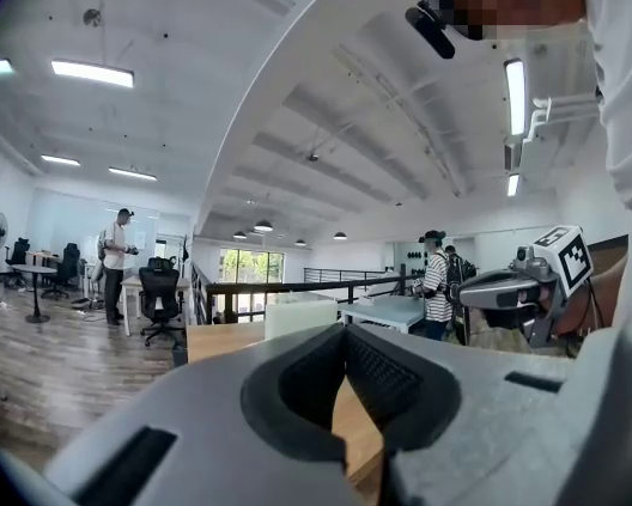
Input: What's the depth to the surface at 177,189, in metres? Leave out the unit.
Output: 4.546
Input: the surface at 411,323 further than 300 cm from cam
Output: no
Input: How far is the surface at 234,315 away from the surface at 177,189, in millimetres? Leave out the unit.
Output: 5201
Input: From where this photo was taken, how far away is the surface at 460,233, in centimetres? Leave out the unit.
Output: 464.0
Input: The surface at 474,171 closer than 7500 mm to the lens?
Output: yes
